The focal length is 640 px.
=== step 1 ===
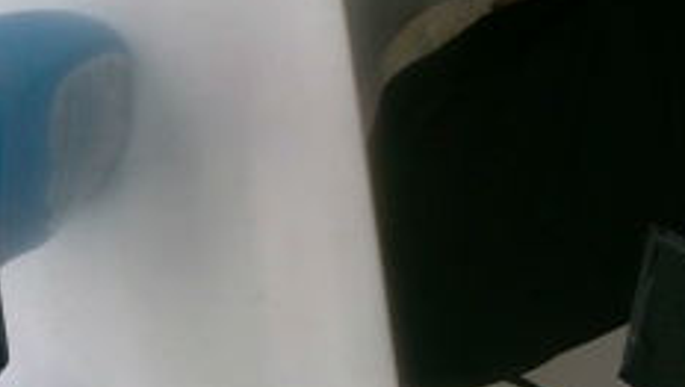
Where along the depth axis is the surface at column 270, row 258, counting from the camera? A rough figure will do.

The surface at column 270, row 258 sits about 12 in away.

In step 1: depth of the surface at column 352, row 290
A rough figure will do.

Depth: 13 in.

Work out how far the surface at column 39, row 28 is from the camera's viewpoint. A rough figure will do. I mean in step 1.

8 in, roughly.

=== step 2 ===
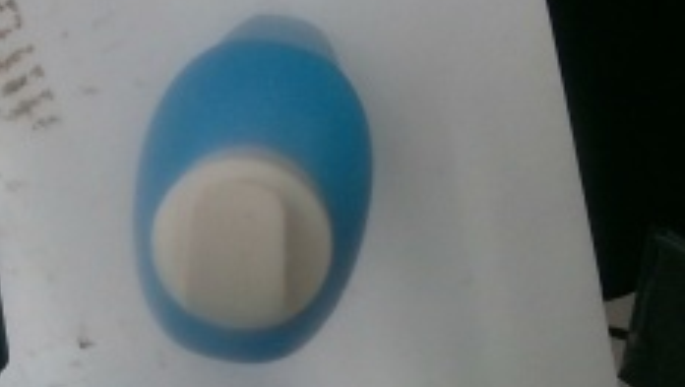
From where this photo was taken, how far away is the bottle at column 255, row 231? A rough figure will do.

4 in.

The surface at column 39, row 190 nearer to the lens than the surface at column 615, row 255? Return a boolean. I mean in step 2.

True

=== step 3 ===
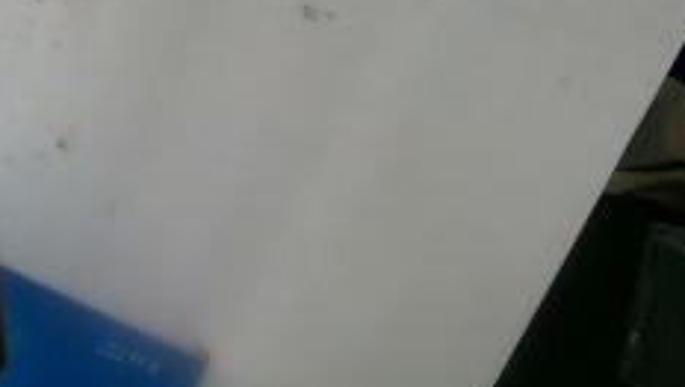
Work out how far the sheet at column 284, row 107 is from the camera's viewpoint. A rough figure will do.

The sheet at column 284, row 107 sits about 13 in away.

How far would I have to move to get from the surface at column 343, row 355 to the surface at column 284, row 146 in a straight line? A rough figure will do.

approx 5 in

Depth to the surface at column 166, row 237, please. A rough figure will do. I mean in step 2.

The depth is 4 in.

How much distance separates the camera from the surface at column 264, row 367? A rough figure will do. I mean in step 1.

Roughly 13 in.

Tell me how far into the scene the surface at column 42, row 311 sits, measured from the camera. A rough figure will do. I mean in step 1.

The surface at column 42, row 311 sits about 12 in away.

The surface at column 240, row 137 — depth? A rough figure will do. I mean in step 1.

The camera is 12 in from the surface at column 240, row 137.

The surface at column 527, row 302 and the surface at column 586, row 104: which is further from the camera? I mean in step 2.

The surface at column 586, row 104 is more distant.

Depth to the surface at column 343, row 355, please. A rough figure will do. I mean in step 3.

Close to 14 in.

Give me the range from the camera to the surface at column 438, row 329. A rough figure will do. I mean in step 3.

The surface at column 438, row 329 sits about 13 in away.

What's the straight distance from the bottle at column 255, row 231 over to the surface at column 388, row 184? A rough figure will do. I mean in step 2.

About 8 in apart.

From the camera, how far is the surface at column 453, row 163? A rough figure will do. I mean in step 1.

The depth is 17 in.

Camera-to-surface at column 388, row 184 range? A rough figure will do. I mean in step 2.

About 12 in.

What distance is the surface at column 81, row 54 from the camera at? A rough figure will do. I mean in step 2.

About 11 in.

